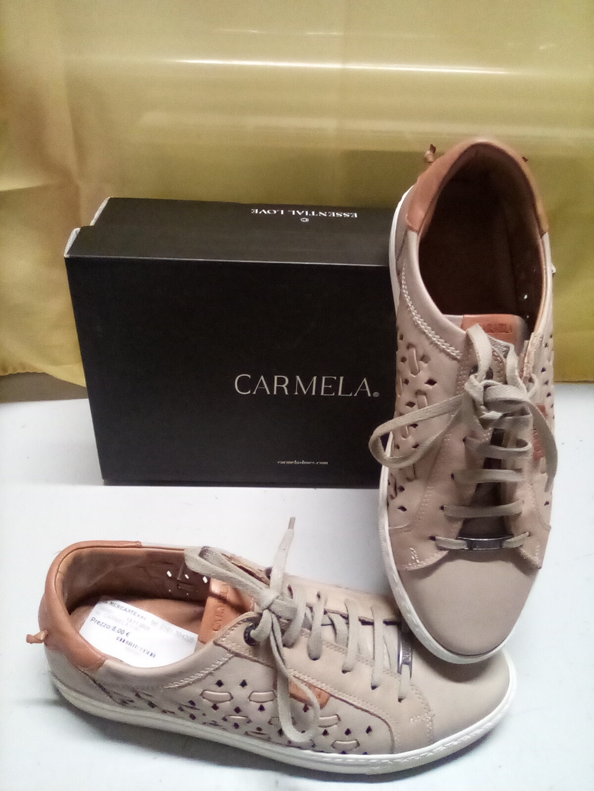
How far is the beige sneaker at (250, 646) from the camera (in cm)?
36.0
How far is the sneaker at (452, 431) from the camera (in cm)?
34.4
